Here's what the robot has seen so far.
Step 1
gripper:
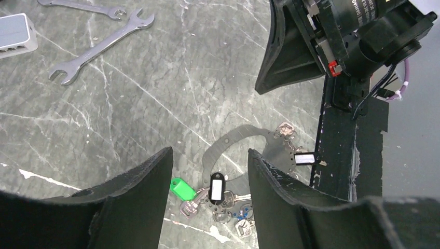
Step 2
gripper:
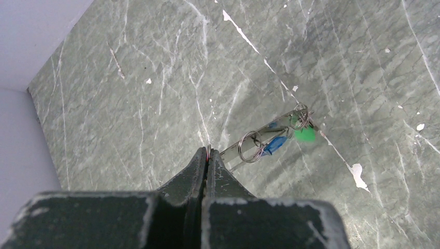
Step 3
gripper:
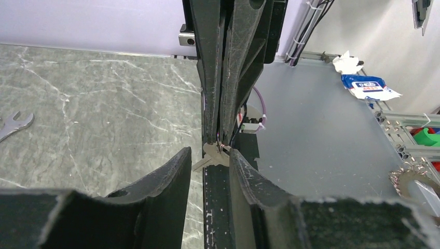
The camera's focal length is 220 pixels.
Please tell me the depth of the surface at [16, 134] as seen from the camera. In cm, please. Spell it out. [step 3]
Forty-five centimetres

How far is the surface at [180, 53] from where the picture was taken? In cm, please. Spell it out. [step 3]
Seventy-three centimetres

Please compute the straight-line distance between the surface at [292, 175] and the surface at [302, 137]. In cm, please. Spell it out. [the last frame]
Twelve centimetres

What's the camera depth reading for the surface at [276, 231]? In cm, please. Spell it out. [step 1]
Seven centimetres

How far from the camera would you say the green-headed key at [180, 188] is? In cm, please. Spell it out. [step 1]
Thirty-three centimetres

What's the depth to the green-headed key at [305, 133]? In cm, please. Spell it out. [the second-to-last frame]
Twenty-nine centimetres

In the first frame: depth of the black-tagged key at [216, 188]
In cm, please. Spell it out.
Thirty-four centimetres

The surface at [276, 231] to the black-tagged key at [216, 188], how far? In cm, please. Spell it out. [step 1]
Twenty-eight centimetres

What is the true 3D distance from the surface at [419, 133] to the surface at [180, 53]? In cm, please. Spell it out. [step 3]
Seventy-five centimetres

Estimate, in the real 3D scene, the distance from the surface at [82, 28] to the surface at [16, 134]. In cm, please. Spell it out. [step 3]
Thirty-six centimetres

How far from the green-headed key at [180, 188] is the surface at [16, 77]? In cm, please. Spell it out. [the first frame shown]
Thirty-four centimetres

